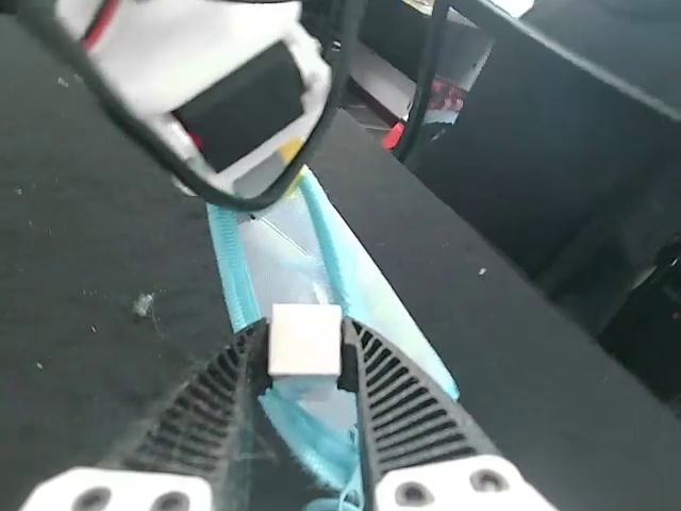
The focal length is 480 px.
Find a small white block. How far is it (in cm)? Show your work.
Position in the image: (303, 330)
Edge pixels: (269, 340), (341, 340)
Apparent size = 341 - 269 = 72 px
True size ~ 1.8 cm
Distance from the camera = focal length * true size / apparent size = 480 * 1.8 / 72 = 12.0 cm
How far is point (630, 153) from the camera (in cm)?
58.1
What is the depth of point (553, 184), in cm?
64.7
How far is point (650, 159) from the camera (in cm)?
57.2
